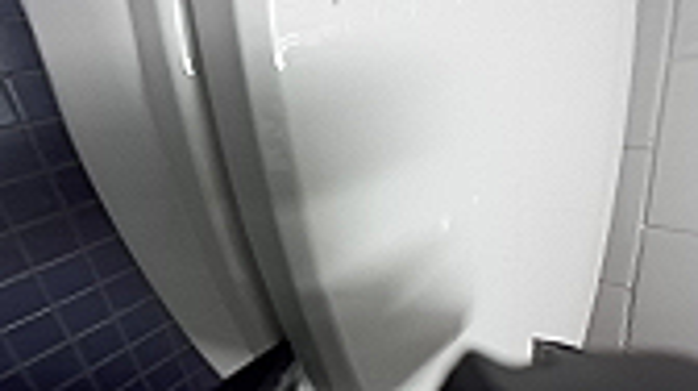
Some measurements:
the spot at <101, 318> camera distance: 0.49 m
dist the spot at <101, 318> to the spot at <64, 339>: 0.04 m
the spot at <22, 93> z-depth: 0.41 m
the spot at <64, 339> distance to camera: 0.46 m
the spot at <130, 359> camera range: 0.52 m
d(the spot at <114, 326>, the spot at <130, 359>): 0.06 m
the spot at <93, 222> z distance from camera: 0.47 m
